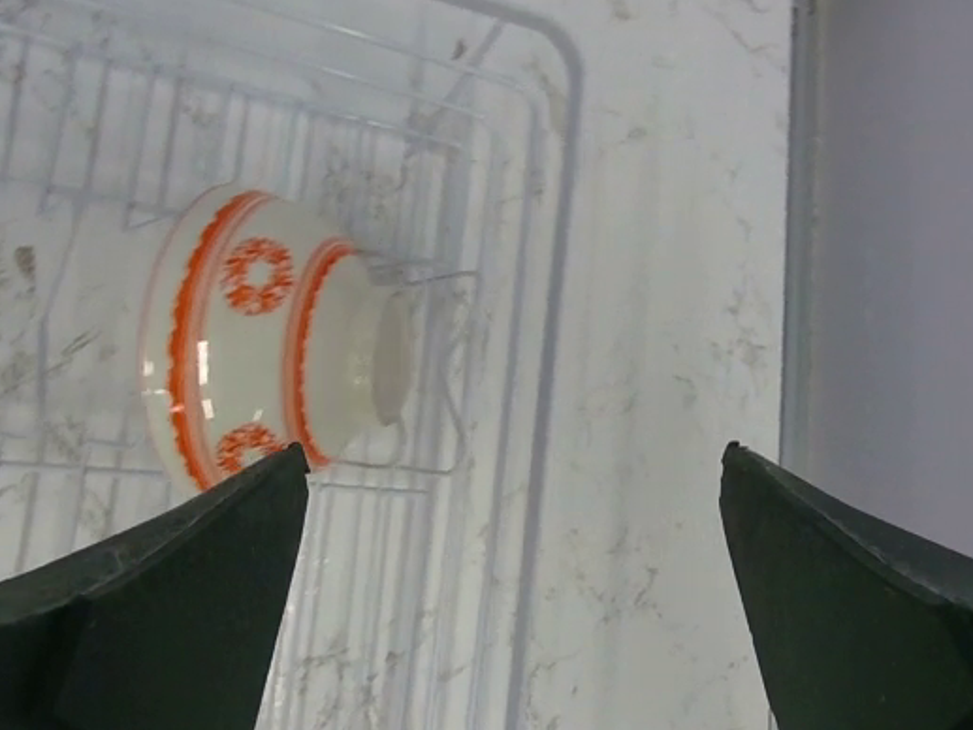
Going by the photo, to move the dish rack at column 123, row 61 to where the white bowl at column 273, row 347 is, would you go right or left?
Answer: right
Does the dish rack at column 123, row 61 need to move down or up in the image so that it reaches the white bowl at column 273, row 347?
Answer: down
